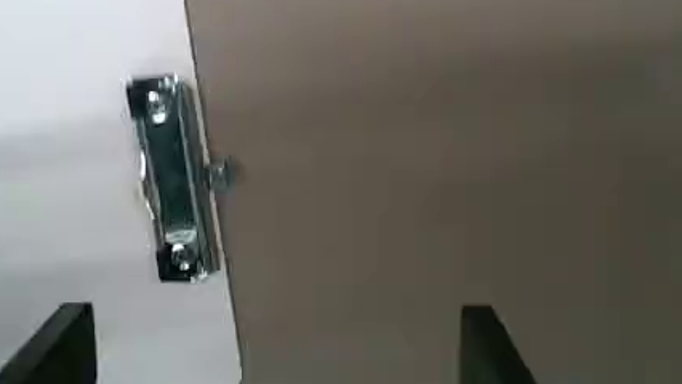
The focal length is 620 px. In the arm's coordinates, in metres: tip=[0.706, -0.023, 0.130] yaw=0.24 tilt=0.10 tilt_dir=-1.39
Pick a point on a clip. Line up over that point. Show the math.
Clip: pixel (172, 178)
Going straight down, the gripper lands at: (303, 161)
Error right in the picture ≈ -0.058 m
Error up in the picture ≈ -0.005 m
Picture right, in the arm's axes = (cos(yaw), sin(yaw)) = (cos(0.24), sin(0.24)) = (0.971, 0.238)
Picture up, in the arm's axes = (-sin(yaw), cos(yaw)) = (-0.238, 0.971)
Move = error right · picture right + error up · picture up = -0.058 · (0.971, 0.238) + (-0.005) · (-0.238, 0.971) = (-0.055, -0.019) m
Target = tip + move = (0.706, -0.023) + (-0.055, -0.019) = (0.651, -0.042) m
Distance to move = √((-0.055)² + (-0.019)²) = 0.058 m
Lined up before the move (within 0.02 m)? 0.058 ≥ 0.02, so no
